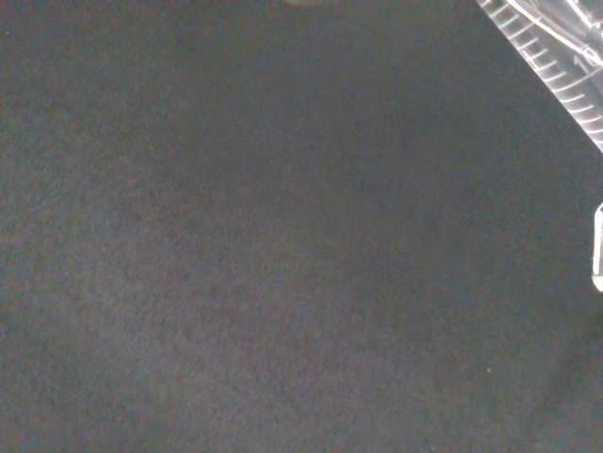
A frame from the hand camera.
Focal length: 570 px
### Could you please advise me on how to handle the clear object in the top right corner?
Please grip it gently, as it looks like thin plastic that could bend or crack if squeezed hard.

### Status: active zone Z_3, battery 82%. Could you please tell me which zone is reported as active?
The active zone is Z_3.

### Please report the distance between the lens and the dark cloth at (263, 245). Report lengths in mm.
265 millimetres

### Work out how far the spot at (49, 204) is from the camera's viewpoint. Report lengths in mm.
272 millimetres

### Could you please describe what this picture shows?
It shows a plain dark grey surface that looks like fabric, with a clear, ridged plastic-looking object at the top right corner and a small part of a pale-edged object at the right edge.

